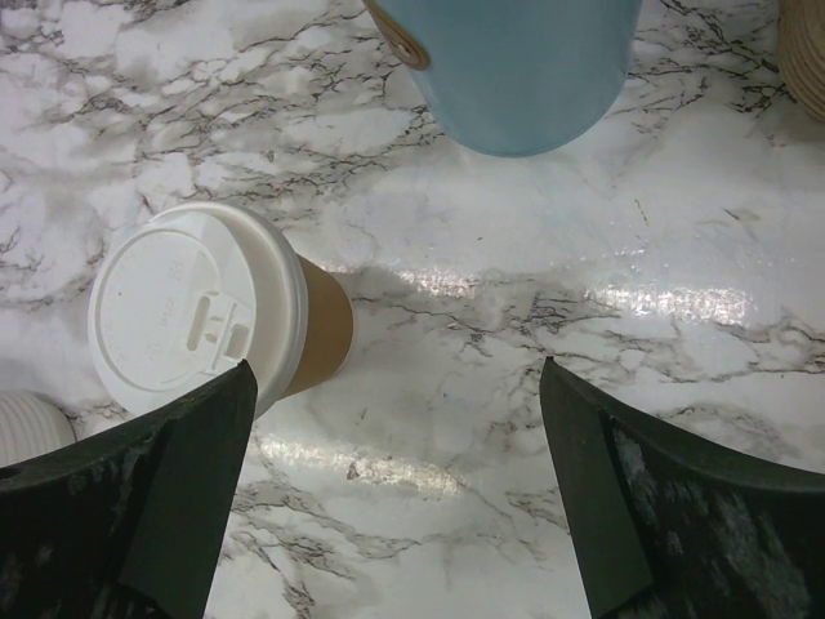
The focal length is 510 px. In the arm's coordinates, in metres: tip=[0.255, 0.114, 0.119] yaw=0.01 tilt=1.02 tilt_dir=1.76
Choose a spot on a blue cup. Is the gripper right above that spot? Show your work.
Blue cup: at (517, 76)
Going straight down, the gripper lands at: (466, 376)
Error right in the image ≈ 0.037 m
Error up in the image ≈ 0.109 m
Image right, in the arm's axes = (cos(yaw), sin(yaw)) = (cos(0.01), sin(0.01)) = (1.000, 0.010)
Image up, in the arm's axes = (-sin(yaw), cos(yaw)) = (-0.010, 1.000)
Move = error right × image right + error up × image up = 0.037 × (1.000, 0.010) + 0.109 × (-0.010, 1.000) = (0.036, 0.109) m
Target = tip + move = (0.255, 0.114) + (0.036, 0.109) = (0.291, 0.223) m
Distance to move = √(0.036² + 0.109²) = 0.115 m
Lined up (within 0.02 m)? 0.115 ≥ 0.02, so no
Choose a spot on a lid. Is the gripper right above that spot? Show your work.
Lid: at (173, 293)
Going straight down, the gripper lands at: (466, 376)
Error right in the image ≈ -0.087 m
Error up in the image ≈ 0.032 m
Image right, in the arm's axes = (cos(yaw), sin(yaw)) = (cos(0.01), sin(0.01)) = (1.000, 0.010)
Image up, in the arm's axes = (-sin(yaw), cos(yaw)) = (-0.010, 1.000)
Move = error right × image right + error up × image up = -0.087 × (1.000, 0.010) + 0.032 × (-0.010, 1.000) = (-0.087, 0.031) m
Target = tip + move = (0.255, 0.114) + (-0.087, 0.031) = (0.168, 0.145) m
Distance to move = √((-0.087)² + 0.031²) = 0.092 m
Lined up (within 0.02 m)? 0.092 ≥ 0.02, so no
